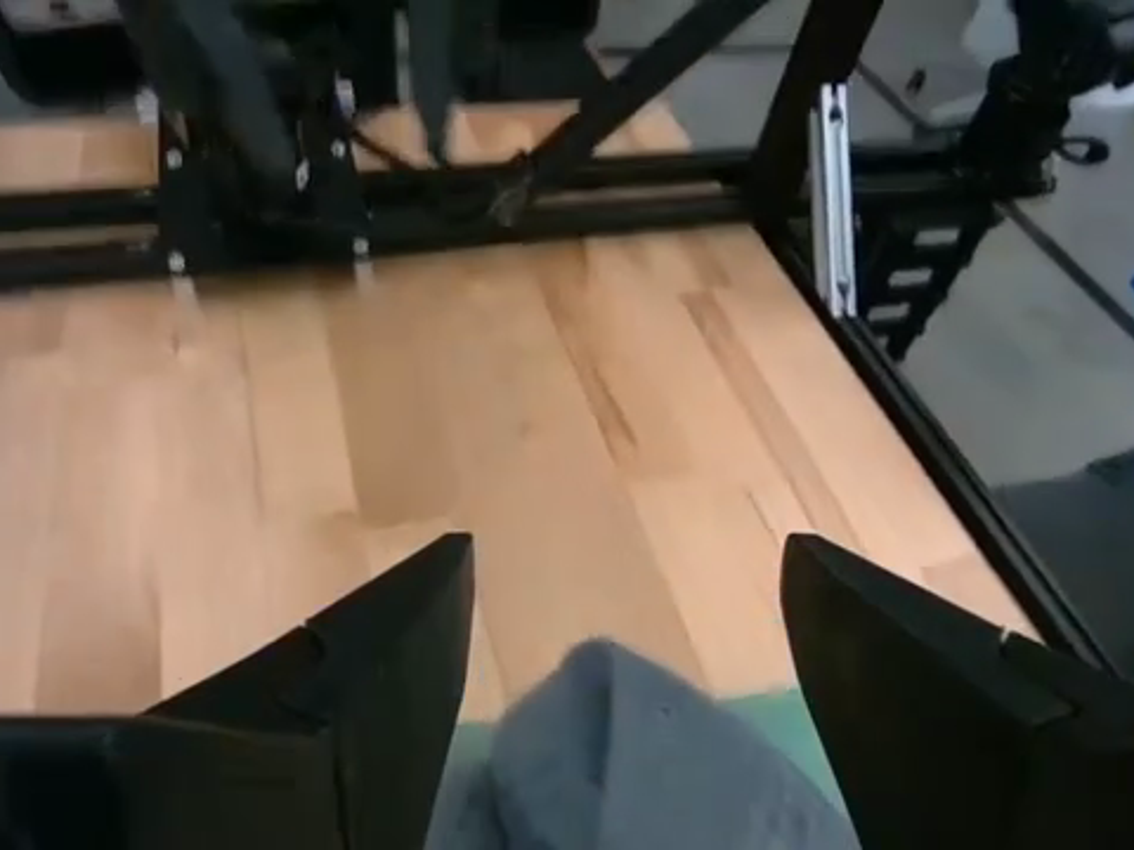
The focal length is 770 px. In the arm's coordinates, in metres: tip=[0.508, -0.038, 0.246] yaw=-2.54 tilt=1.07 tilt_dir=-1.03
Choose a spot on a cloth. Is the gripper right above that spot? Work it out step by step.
Cloth: pixel (624, 768)
Going straight down, the gripper lands: below the picture
Gap right in the picture ≈ 0.016 m
Gap up in the picture ≈ 0.004 m
Picture right, in the arm's axes = (cos(yaw), sin(yaw)) = (cos(-2.54), sin(-2.54)) = (-0.824, -0.566)
Picture up, in the arm's axes = (-sin(yaw), cos(yaw)) = (0.566, -0.824)
Move = gap right · picture right + gap up · picture up = 0.016 · (-0.824, -0.566) + 0.004 · (0.566, -0.824) = (-0.011, -0.012) m
Target = tip + move = (0.508, -0.038) + (-0.011, -0.012) = (0.497, -0.050) m
Distance to move = √((-0.011)² + (-0.012)²) = 0.016 m
Lined up (within 0.02 m)? 0.016 < 0.02, so yes
